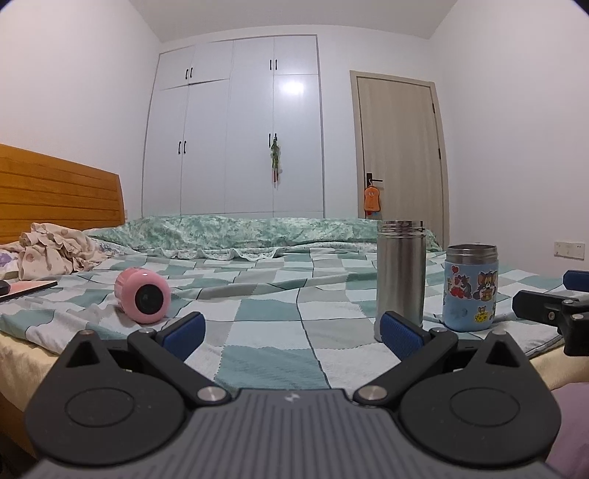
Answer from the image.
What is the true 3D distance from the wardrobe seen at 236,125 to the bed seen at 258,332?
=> 2.34m.
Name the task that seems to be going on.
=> Picking up objects from a bed
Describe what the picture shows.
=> A black gripper faces a bed with a checked cover holding a few cylindrical objects, with a tall white wardrobe and a door behind it.
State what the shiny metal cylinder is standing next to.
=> The shiny metal cylinder is next to a blue container with cartoon pictures on it.
